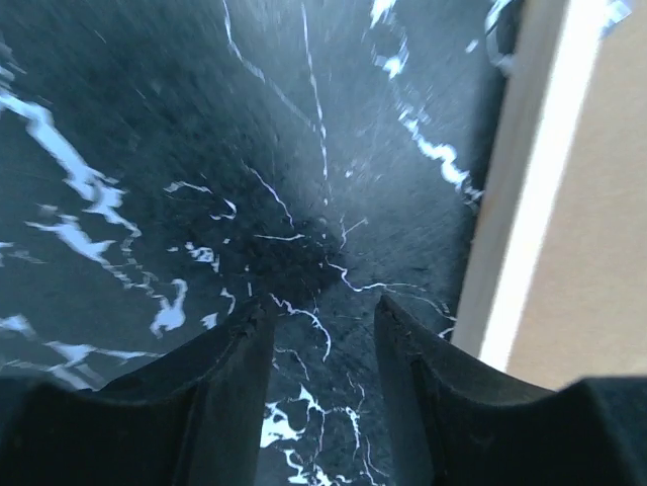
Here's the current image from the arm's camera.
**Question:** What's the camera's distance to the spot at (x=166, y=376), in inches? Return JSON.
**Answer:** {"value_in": 3.1}

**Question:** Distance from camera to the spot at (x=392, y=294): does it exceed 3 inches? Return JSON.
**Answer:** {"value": true}

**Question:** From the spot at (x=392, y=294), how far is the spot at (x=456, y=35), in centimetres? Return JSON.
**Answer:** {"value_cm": 9.6}

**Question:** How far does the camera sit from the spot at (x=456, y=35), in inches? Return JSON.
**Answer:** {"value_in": 5.6}

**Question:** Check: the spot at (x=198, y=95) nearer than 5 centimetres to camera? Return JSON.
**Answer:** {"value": false}

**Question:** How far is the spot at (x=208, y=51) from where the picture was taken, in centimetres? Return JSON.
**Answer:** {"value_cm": 12.5}

